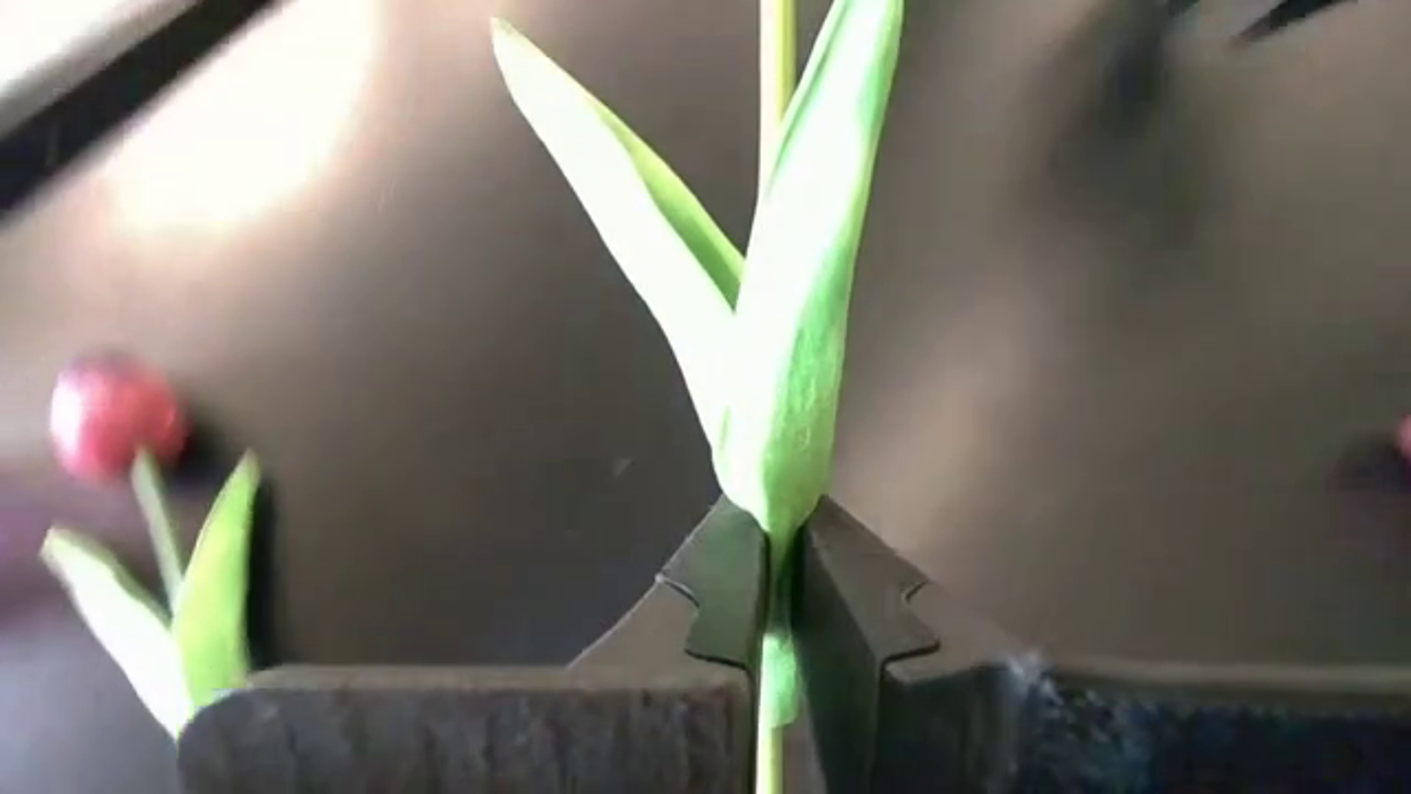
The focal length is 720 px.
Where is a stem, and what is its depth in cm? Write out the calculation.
Pixel: (144, 466)
Endpoints: (139, 450), (176, 597)
Size in the image = √((176 − 139)² + (597 − 450)²) = 152 px
Physical size ≈ 5.1 cm
Depth = focal length × physical size ÷ size in the image = 720 × 5.1 ÷ 152 = 24.2 cm
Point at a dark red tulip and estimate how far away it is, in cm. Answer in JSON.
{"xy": [115, 409], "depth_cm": 22.7}
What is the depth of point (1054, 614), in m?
0.22
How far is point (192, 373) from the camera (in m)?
0.25
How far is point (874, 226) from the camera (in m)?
0.28
